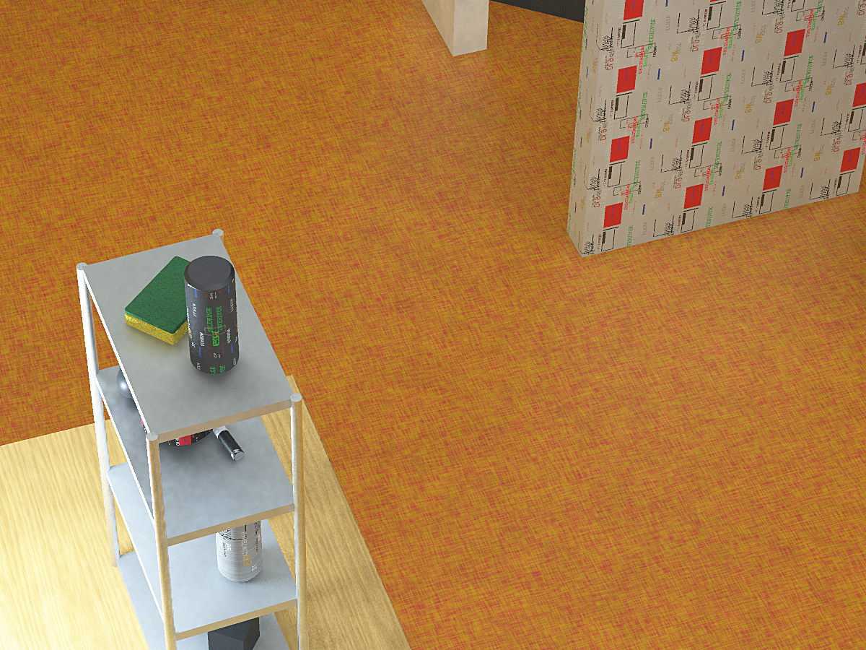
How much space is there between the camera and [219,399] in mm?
2607

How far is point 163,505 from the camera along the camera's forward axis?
8.677ft

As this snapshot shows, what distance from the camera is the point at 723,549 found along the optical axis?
3937 millimetres

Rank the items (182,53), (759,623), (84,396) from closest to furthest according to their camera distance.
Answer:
(759,623) < (84,396) < (182,53)

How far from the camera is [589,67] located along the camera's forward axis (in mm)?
4127

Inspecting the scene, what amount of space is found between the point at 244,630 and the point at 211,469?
0.298 meters

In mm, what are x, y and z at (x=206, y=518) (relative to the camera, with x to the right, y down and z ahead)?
(-253, 216, 2714)

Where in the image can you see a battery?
(229, 443)

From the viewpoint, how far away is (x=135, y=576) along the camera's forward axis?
309.1 centimetres

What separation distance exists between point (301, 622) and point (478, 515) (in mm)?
1120

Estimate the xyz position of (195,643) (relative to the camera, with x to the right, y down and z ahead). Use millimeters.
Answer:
(-294, 395, 3019)

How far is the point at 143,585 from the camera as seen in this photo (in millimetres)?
3082

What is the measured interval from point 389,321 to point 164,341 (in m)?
1.633

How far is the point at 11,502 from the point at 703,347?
1487mm

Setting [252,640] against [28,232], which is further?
[28,232]

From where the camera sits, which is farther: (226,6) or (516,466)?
(226,6)

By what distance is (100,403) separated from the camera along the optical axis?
2.900 meters

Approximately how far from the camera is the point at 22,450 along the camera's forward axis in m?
3.254
